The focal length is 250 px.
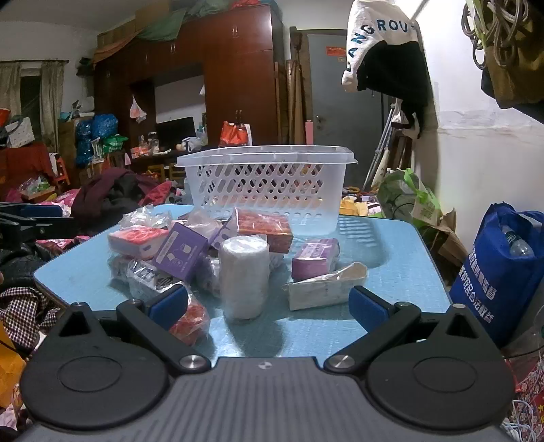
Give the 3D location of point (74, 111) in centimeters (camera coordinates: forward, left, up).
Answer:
(252.5, 279.5, 169.4)

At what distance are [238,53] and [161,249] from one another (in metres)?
2.62

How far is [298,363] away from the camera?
5.8 centimetres

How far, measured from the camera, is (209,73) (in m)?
2.27

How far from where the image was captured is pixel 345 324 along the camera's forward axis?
212 millimetres

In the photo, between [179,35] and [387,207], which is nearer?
[387,207]

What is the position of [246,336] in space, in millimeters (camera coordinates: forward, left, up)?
(204, 20, -92)

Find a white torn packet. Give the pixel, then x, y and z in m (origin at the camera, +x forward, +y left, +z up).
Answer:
(323, 289), at (0.227, -0.049, -0.055)

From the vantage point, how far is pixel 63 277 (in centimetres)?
28.3

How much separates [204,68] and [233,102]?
1.801 feet

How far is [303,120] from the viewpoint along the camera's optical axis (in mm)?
2606

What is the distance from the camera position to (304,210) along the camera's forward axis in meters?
0.38

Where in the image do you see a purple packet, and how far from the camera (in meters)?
[316, 258], 0.260 meters

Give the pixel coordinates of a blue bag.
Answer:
(503, 272)

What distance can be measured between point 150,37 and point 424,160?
3182 millimetres

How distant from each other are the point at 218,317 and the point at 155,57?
325.3cm

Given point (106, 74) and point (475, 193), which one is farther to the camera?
point (106, 74)

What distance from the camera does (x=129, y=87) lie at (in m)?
2.53

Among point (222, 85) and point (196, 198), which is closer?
point (196, 198)

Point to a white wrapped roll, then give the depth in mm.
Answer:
(243, 275), 203 mm

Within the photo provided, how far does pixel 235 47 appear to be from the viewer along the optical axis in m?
2.10
